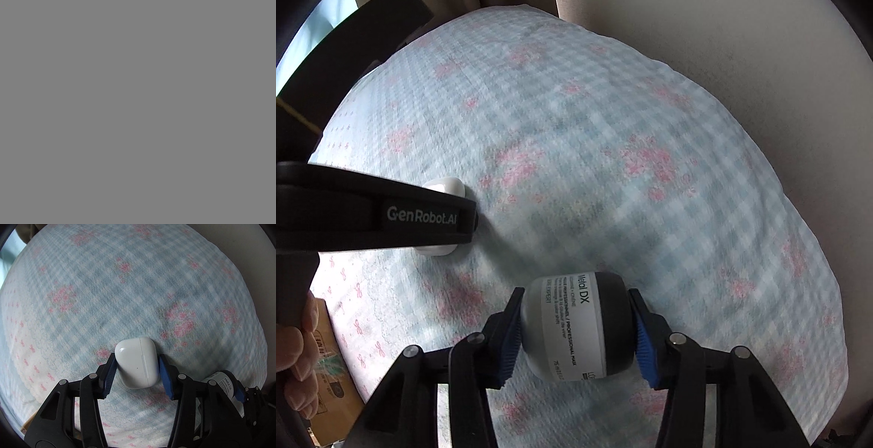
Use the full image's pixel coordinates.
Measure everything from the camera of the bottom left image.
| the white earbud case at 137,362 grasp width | 1.7 in |
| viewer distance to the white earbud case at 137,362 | 4.1 in |
